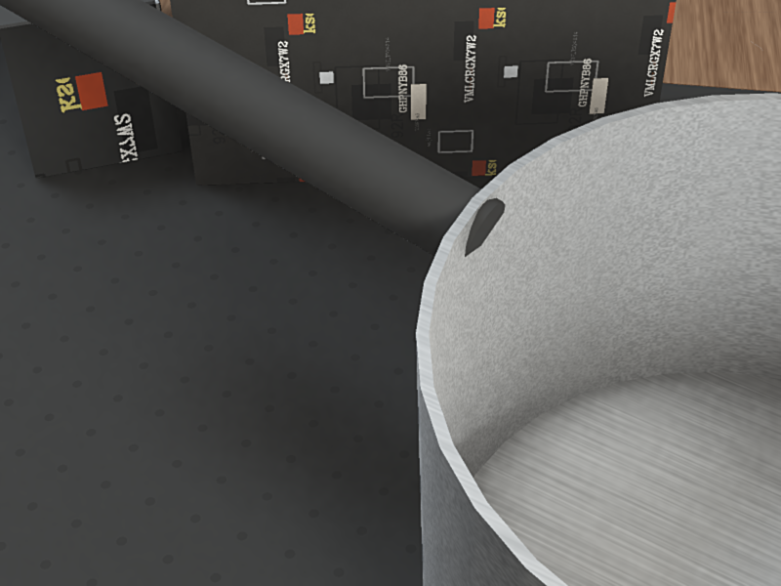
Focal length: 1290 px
**Estimate the distance from the camera to the spot at 258,182. Report lengths in m.**
0.524

**What's the camera depth reading for the spot at 300,355? Report lengths in m.**
0.455

**For the spot at 596,521 and the spot at 368,85, whose distance to the camera is larger?**
spot at 368,85

**Check which of the spot at 399,200 and the spot at 436,63 is farther from the camera.**
spot at 436,63

**Looking at this photo, what's the depth of the spot at 282,500? Report lengths in m.**
0.409

**Estimate the distance that separates the spot at 258,182 and the spot at 596,521. Report lengths in m.**
0.207

